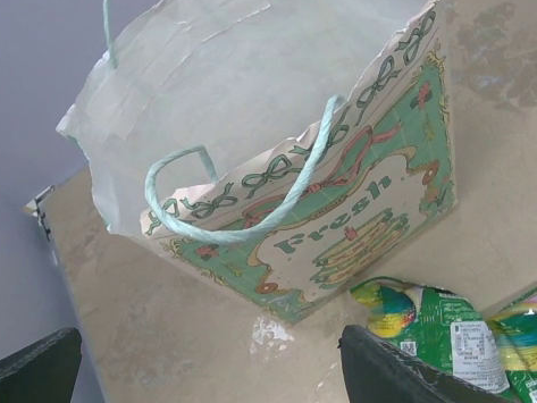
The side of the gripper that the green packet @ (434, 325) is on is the right.
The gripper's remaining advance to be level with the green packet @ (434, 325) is 12 cm.
